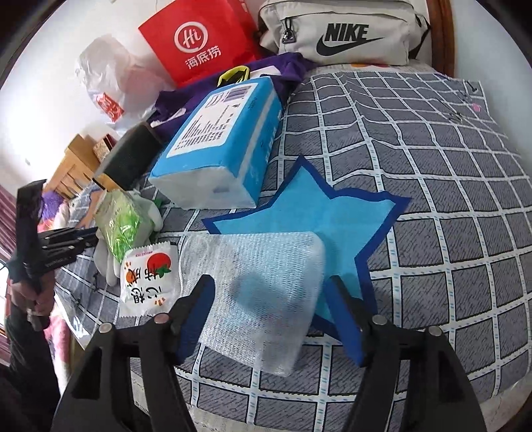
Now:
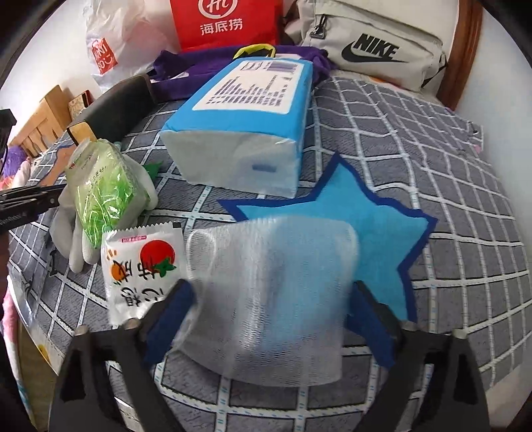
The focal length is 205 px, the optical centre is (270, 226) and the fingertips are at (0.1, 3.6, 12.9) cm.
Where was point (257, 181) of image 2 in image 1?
[225, 200]
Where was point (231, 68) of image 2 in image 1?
[200, 107]
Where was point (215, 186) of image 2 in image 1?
[201, 209]
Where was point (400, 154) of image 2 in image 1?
[364, 141]
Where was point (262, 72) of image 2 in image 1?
[220, 105]
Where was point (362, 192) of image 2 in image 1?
[319, 188]
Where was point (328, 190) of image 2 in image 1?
[285, 195]
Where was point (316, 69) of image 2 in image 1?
[279, 80]
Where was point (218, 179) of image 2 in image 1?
[202, 203]
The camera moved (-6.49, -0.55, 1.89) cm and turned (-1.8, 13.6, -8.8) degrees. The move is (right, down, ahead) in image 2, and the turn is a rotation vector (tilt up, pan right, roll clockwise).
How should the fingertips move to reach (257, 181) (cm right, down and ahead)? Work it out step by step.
In image 1: (225, 200)
Lens distortion: small
With the camera's turn undone = (225, 200) rotated by (1.8, -13.6, 8.8) degrees = (176, 180)
Disparity in x = 176 - 257 = -81 px
Pixels from centre = 176 - 270 = -94 px
Depth = (focal length · move right - pixels from centre · move ahead) / disparity = (205 · (-6.49) - (-94) · 1.89) / (-81) = (-1330.45 - (-177.66)) / (-81) = -1152.79 / (-81) = 14.2 cm
Right of the camera = (x - centre x) · depth / focal length = (257 - 270) · 14.2 / 205 = -0.9 cm
Down from the camera = (y - centre y) · depth / focal length = (181 - 226) · 14.2 / 205 = -3.1 cm
From the fingertips = (right, down, depth) - fingertips = (-0.9, -3.1, 14.2) - (0.1, 3.6, 12.9) = (-1.0, -6.7, 1.3) cm
Between the fingers? no
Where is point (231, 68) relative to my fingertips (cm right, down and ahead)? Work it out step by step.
In image 1: (200, 107)
Lens distortion: significant, but it mostly cancels in the depth
With the camera's turn undone = (200, 107) rotated by (1.8, -13.6, 8.8) degrees = (161, 70)
Disparity in x = 161 - 231 = -70 px
Pixels from centre = 161 - 270 = -109 px
Depth = (focal length · move right - pixels from centre · move ahead) / disparity = (205 · (-6.49) - (-109) · 1.89) / (-70) = (-1330.45 - (-206.01)) / (-70) = -1124.44 / (-70) = 16.1 cm
Right of the camera ≈ -4.0 cm
Down from the camera ≈ -16.1 cm
From the fingertips = (right, down, depth) - fingertips = (-4.0, -16.1, 16.1) - (0.1, 3.6, 12.9) = (-4.1, -19.7, 3.2) cm
Between the fingers? no
